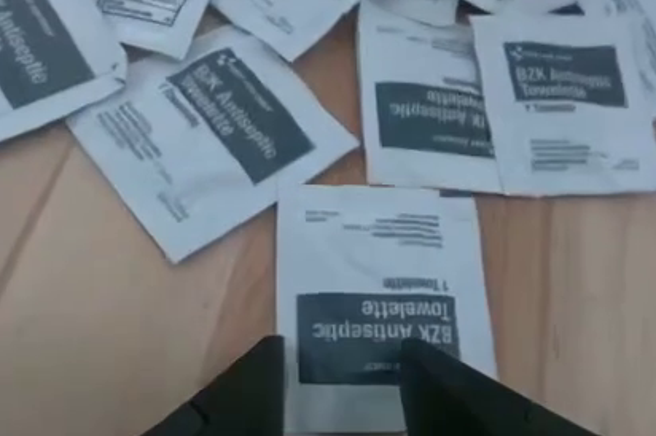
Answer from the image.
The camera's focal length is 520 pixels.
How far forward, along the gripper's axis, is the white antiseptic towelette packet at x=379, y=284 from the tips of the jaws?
Close to 0.016 m.

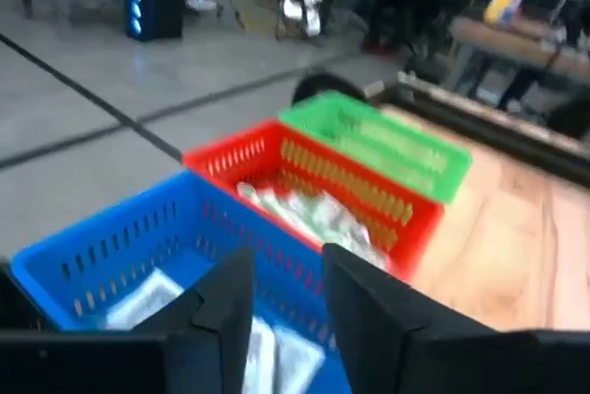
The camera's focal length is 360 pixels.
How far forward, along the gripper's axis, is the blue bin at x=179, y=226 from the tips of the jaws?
Close to 0.113 m.

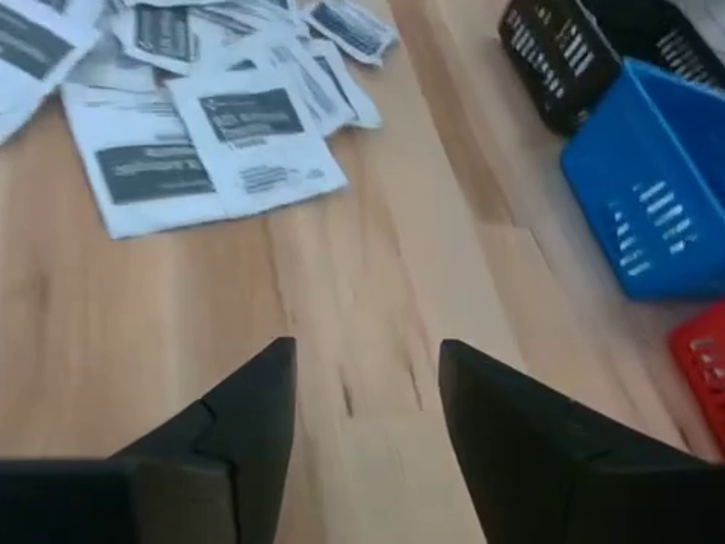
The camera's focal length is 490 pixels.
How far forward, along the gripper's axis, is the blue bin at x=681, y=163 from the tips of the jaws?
Close to 0.117 m.

